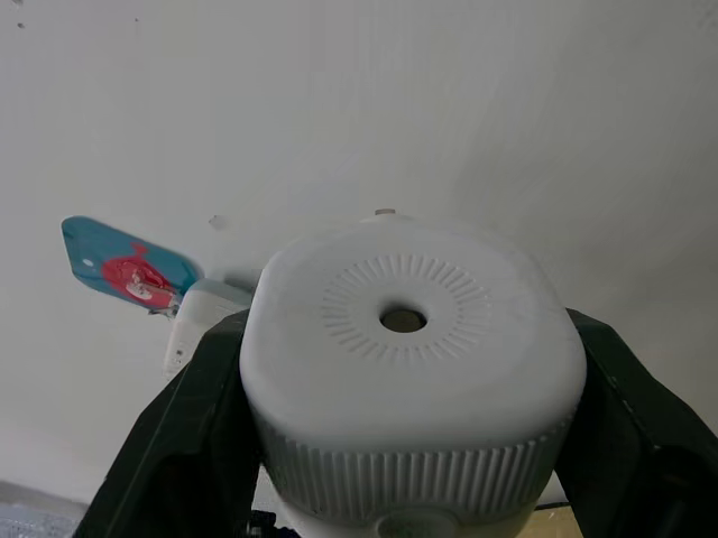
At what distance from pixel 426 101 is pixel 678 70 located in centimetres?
7.7

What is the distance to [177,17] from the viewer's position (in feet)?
0.514

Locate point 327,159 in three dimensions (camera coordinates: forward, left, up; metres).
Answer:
(0.188, 0.012, 0.045)

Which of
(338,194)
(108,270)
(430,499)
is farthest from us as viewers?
(108,270)

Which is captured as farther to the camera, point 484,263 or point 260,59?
point 260,59

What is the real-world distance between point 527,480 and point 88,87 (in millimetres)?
215

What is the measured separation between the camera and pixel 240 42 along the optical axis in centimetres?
15.8

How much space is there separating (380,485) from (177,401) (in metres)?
0.031

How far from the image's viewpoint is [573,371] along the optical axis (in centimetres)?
6.3

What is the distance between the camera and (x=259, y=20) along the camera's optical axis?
15.2 centimetres

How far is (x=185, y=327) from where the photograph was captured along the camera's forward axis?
9.62 inches

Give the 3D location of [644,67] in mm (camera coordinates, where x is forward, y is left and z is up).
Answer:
(134, -89, 61)

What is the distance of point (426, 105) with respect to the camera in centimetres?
16.1

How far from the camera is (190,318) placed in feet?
0.790

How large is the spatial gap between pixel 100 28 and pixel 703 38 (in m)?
0.203

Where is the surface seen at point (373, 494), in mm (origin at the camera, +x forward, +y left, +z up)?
(62, -2, -32)

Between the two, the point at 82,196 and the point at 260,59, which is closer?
the point at 260,59

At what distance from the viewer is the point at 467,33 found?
14.0cm

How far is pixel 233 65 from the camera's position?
6.53 inches

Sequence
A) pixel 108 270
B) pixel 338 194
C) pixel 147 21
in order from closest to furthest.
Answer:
pixel 147 21 → pixel 338 194 → pixel 108 270

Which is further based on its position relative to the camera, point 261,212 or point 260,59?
point 261,212

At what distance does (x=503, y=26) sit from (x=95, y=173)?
0.196 m

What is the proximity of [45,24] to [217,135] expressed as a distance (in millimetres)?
73
